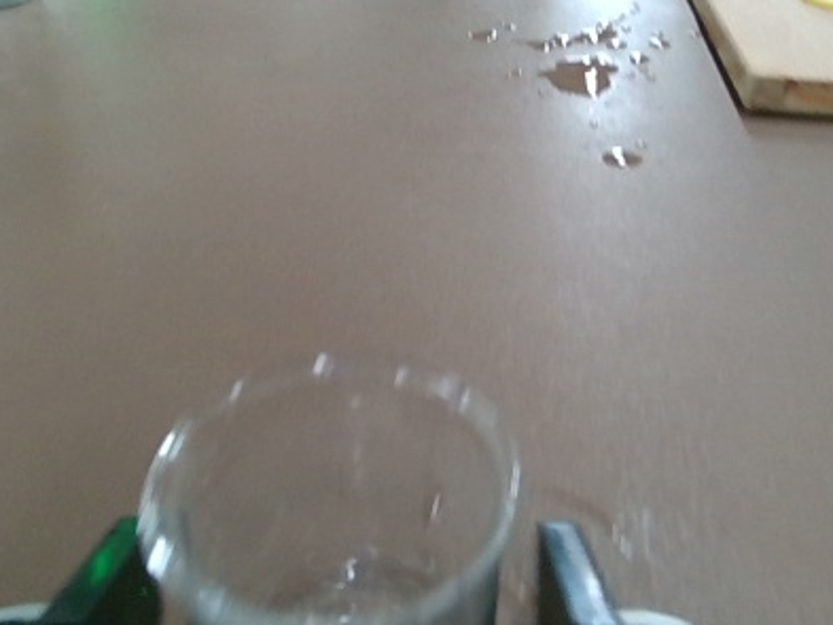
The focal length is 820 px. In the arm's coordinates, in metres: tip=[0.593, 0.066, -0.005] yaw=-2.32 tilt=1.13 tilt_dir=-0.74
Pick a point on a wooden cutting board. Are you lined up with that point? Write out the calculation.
Wooden cutting board: pixel (795, 58)
Spot straight below the gripper: (353, 552)
Error right in the image ~ 0.195 m
Error up in the image ~ 0.255 m
Image right, in the arm's axes = (cos(yaw), sin(yaw)) = (cos(-2.32), sin(-2.32)) = (-0.681, -0.732)
Image up, in the arm's axes = (-sin(yaw), cos(yaw)) = (0.732, -0.681)
Move = error right * image right + error up * image up = 0.195 * (-0.681, -0.732) + 0.255 * (0.732, -0.681) = (0.054, -0.316) m
Goal = tip + move = (0.593, 0.066) + (0.054, -0.316) = (0.647, -0.250) m
Distance to move = sqrt(0.054**2 + (-0.316)**2) = 0.321 m
Lined up (within 0.02 m)? 0.321 >= 0.02, so no
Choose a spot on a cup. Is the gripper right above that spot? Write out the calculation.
Cup: pixel (329, 509)
Spot straight below the gripper: (353, 552)
Error right in the image ~ -0.005 m
Error up in the image ~ 0.009 m
Image right, in the arm's axes = (cos(yaw), sin(yaw)) = (cos(-2.32), sin(-2.32)) = (-0.681, -0.732)
Image up, in the arm's axes = (-sin(yaw), cos(yaw)) = (0.732, -0.681)
Move = error right * image right + error up * image up = -0.005 * (-0.681, -0.732) + 0.009 * (0.732, -0.681) = (0.010, -0.002) m
Goal = tip + move = (0.593, 0.066) + (0.010, -0.002) = (0.603, 0.064) m
Distance to move = sqrt(0.010**2 + (-0.002)**2) = 0.010 m
Lined up (within 0.02 m)? 0.010 < 0.02, so yes
